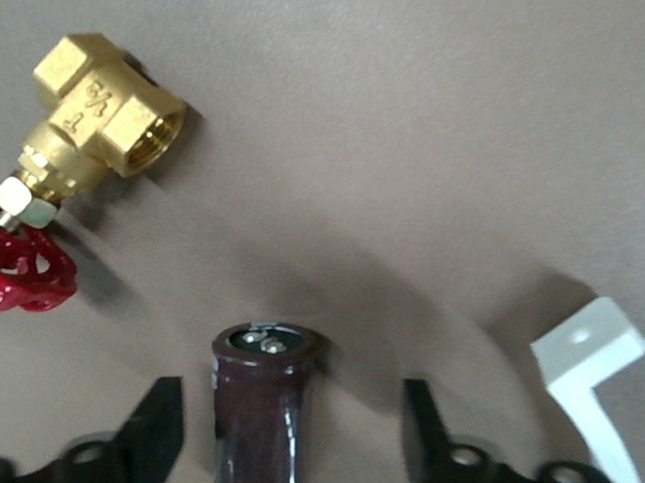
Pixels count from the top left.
(1) To bring the brass valve @ 112,120 and the gripper together by moving only the brass valve @ 112,120, which way should it go in the camera view: right or left?
1: right 2: left
Solution: 1
(2) With x increasing toward the image's left edge, which of the red-handled valve @ 18,268 or the dark brown capacitor has the smaller x?
1: the red-handled valve 2: the dark brown capacitor
Solution: 2
(3) If some code reports x(the dark brown capacitor) > x(the brass valve @ 112,120) for this photo, which way across the image, left or right, does its x-axis run?
1: right 2: left
Solution: 1
